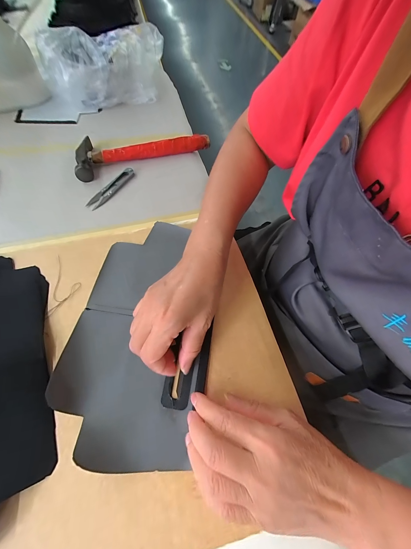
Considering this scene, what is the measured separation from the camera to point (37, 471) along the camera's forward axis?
0.21 m

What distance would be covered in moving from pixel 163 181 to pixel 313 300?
32.5cm

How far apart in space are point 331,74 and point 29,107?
1.966 feet

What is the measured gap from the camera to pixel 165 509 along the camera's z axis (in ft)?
0.67

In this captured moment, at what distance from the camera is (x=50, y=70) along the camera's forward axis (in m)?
0.43

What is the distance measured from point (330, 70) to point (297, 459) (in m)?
0.32

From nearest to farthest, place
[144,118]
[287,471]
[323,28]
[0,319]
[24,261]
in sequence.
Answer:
[287,471]
[323,28]
[0,319]
[24,261]
[144,118]

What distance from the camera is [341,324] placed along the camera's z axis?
26.4 centimetres

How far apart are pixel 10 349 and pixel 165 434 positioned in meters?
0.20

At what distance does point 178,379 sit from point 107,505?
121 mm

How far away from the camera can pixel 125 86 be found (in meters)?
0.47

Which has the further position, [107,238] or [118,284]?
[107,238]

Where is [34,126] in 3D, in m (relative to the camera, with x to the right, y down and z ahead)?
(-0.347, -0.300, 0.456)

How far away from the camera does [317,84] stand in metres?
0.21

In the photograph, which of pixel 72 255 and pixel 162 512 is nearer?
pixel 162 512

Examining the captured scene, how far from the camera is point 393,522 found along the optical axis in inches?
6.17

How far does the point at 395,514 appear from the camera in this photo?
0.520 ft

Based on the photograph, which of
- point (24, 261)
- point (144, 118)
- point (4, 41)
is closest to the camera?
point (24, 261)

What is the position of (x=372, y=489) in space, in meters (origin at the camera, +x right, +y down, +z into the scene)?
(0.127, 0.163, 0.171)

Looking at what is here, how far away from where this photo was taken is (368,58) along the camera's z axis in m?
0.17

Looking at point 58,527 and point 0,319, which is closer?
point 58,527

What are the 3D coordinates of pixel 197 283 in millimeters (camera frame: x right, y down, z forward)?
(-8, 9, 224)

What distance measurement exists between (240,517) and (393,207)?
0.26 meters
